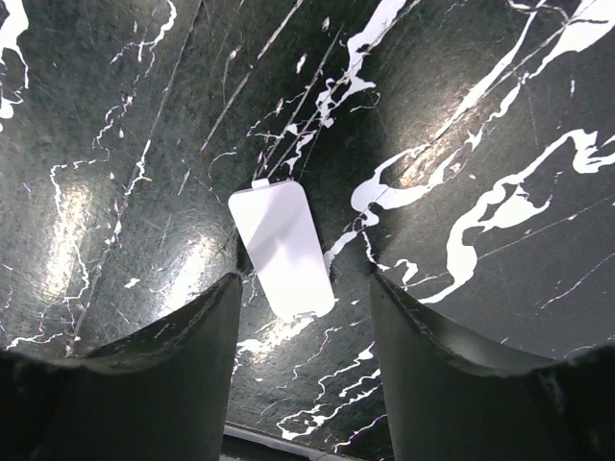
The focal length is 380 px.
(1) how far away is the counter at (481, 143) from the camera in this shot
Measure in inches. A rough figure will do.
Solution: 5
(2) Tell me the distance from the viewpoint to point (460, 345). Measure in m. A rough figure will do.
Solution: 0.08
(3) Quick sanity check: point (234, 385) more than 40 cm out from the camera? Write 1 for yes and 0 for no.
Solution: 0
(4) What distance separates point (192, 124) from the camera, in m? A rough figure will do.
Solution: 0.12
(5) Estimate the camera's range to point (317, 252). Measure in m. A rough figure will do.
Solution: 0.15
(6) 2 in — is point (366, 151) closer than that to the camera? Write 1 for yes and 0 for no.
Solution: 0
